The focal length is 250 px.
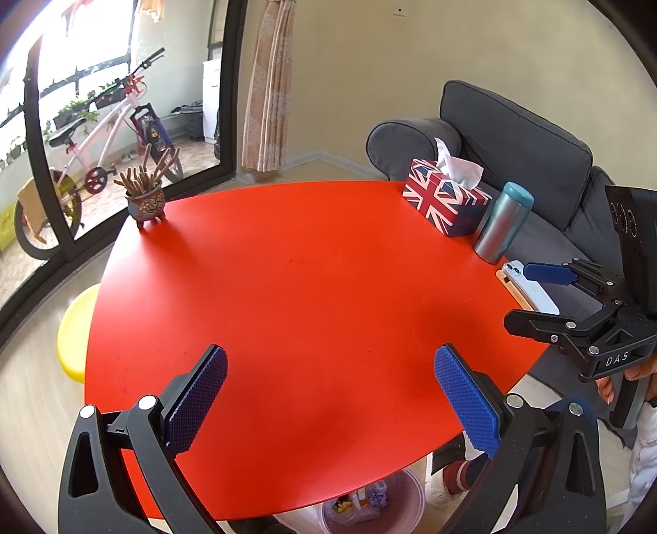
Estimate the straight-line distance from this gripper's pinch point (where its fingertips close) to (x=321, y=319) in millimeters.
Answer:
164

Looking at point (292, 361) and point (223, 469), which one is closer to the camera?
point (223, 469)

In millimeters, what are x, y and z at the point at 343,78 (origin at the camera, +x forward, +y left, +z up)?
(1285, -79, 1320)

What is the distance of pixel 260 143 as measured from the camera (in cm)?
120.9

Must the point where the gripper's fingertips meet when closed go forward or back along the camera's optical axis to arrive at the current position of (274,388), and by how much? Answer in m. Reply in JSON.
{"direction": "forward", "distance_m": 0.097}

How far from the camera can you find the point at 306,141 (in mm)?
1665

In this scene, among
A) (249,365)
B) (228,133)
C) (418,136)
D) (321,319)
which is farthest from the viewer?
(228,133)

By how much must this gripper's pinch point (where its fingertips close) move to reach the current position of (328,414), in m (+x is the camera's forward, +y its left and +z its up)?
(0.087, 0.003, -0.095)

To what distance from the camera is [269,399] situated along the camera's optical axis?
21.9cm

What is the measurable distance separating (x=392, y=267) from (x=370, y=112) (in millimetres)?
1447

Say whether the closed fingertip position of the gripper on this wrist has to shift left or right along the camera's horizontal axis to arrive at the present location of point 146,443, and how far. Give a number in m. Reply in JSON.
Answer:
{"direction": "left", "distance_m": 0.053}

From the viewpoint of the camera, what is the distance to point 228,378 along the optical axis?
225 millimetres

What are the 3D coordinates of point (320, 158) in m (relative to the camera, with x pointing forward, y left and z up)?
(1.819, 0.090, 0.938)

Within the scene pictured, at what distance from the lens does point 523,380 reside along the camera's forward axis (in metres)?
0.75

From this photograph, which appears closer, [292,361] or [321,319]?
[292,361]

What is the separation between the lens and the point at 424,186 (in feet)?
1.57

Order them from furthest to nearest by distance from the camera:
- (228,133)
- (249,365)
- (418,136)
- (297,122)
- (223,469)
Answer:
(297,122) > (228,133) > (418,136) > (249,365) > (223,469)

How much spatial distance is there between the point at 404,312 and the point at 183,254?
1.073ft

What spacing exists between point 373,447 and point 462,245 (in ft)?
1.34

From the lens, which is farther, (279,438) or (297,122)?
(297,122)

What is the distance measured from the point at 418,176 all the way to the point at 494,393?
0.51m

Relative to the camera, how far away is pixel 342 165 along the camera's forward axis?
5.717 ft

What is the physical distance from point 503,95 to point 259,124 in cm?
131.1

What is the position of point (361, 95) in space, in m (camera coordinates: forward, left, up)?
(1.312, -0.194, 1.180)

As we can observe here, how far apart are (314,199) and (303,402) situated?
38.1 centimetres

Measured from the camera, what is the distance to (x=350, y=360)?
0.857 feet

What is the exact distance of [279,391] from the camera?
22.6 cm
